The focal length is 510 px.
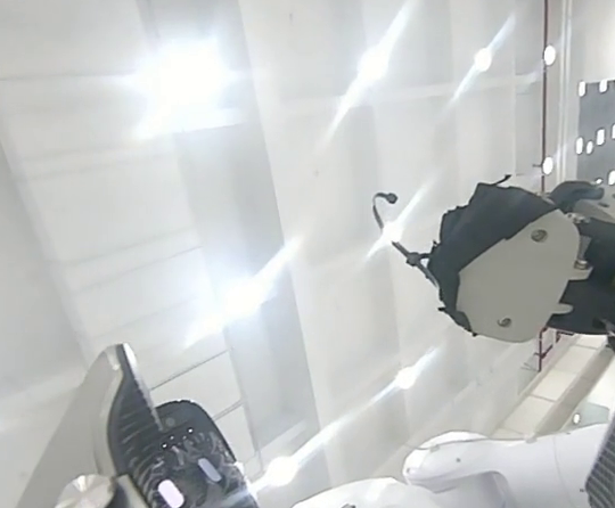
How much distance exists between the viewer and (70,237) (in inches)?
107.35

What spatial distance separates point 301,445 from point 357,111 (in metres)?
2.88

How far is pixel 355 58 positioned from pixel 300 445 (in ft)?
10.76

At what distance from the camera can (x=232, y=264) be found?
150.11 inches

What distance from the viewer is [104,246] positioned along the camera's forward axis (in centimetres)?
284.9

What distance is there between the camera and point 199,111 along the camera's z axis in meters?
3.40

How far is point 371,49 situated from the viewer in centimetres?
446.7

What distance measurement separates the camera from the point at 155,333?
3.12 m

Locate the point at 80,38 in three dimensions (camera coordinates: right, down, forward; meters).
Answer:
(-1.024, -0.975, 2.691)

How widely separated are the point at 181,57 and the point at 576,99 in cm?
549.0

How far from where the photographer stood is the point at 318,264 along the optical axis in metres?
4.23

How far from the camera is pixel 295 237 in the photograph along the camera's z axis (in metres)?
3.90

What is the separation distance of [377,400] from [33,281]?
10.693 ft

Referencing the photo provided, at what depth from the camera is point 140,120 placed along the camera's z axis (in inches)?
116.18

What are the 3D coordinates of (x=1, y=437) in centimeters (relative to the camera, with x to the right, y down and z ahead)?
(-162.9, 103.0, 292.2)

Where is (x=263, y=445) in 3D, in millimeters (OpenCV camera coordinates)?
(-338, 1623, 4153)
